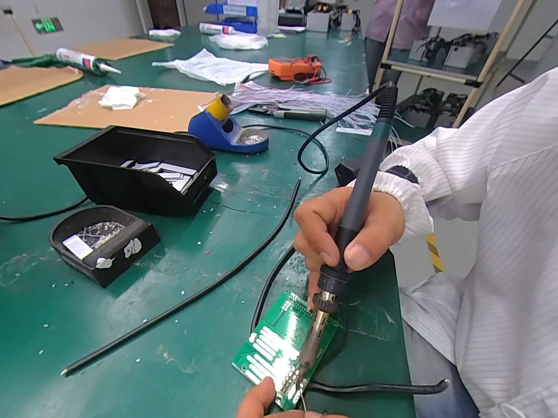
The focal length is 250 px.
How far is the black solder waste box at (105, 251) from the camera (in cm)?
28.8
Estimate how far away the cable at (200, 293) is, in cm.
29.4
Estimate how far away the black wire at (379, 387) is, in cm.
19.5
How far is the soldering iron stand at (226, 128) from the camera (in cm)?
47.7
